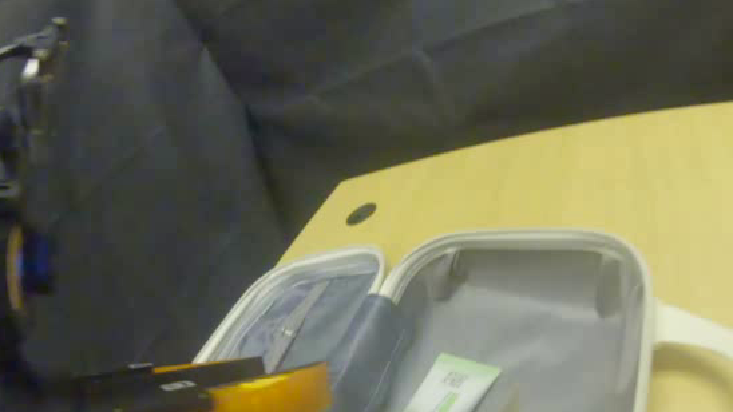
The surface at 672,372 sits 8.4 in from the camera.
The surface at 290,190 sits 43.3 in from the camera.
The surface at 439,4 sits 27.4 in from the camera.
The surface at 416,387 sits 11.8 in from the camera.
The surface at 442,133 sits 32.9 in from the camera.
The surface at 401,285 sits 13.8 in from the camera.
